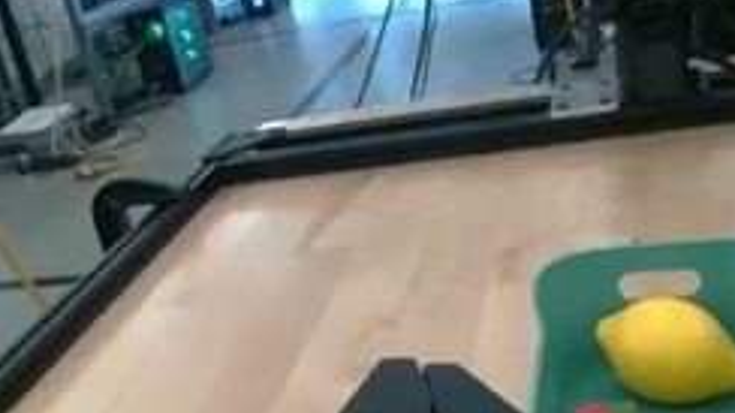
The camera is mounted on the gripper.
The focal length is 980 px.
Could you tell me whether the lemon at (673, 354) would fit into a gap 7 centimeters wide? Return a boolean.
True
